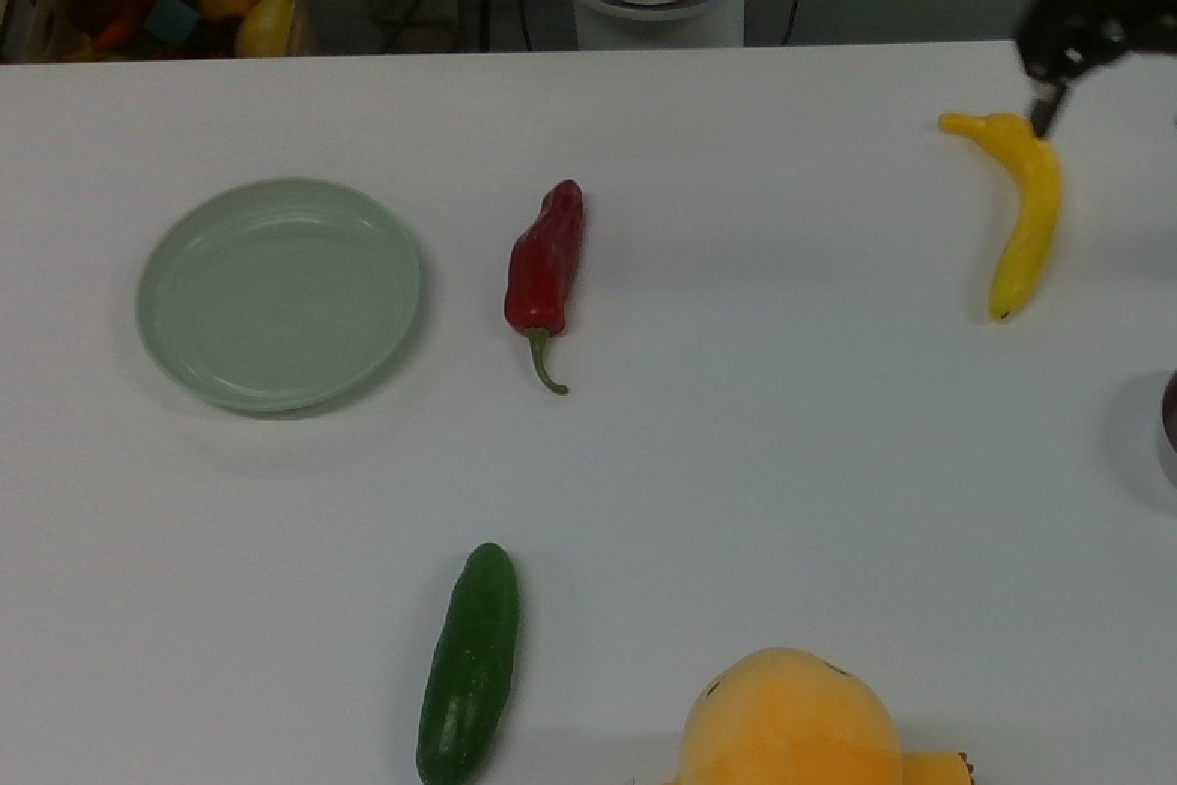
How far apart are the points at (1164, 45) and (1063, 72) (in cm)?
5.3
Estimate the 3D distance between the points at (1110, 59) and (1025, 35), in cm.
4.6
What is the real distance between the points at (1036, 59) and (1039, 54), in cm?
0.3
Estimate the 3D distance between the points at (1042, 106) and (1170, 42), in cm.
7.1
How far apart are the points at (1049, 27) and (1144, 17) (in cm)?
4.8
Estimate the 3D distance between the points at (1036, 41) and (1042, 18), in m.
0.011
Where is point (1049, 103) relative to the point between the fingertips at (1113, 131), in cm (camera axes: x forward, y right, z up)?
-3.4, -4.3, 0.5
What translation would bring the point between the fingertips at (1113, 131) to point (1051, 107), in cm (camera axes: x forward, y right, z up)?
-3.6, -4.3, 0.2
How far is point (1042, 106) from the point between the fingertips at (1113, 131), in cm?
5.6
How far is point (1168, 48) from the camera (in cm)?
69.7
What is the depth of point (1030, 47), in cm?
69.5
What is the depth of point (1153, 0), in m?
0.670
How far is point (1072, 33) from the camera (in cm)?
70.5
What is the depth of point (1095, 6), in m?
0.698
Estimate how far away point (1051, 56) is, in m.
0.691
